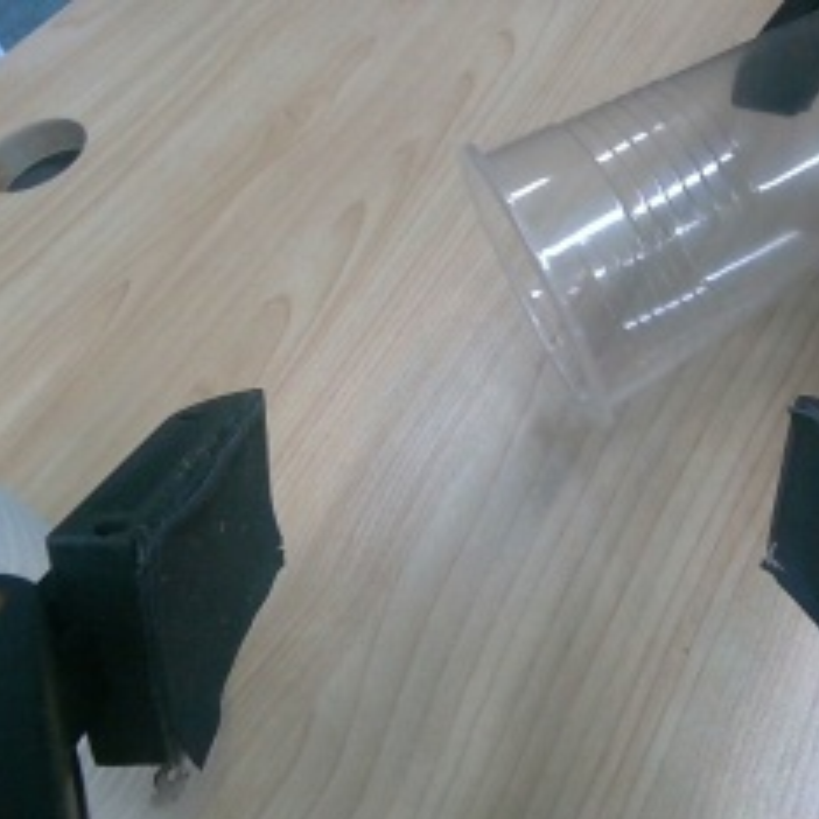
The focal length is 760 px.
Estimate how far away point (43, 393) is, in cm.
26.0
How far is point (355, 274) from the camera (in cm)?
26.7
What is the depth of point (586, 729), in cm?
17.6
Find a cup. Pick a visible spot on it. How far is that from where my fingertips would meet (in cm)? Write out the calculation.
Where the fingertips would meet: at (524, 464), depth ≈ 11.2 cm
Cup: at (663, 208), depth ≈ 15.5 cm
Forward = object depth − fingertip depth = 15.5 − 11.2 = 4.3 cm
Right of the fingertips ≈ 3.3 cm
Down from the fingertips ≈ -5.0 cm
Straight-line distance = √(forward² + right² + down²) = √(4.3² + 3.3² + (-5.0)²) = 7.4 cm
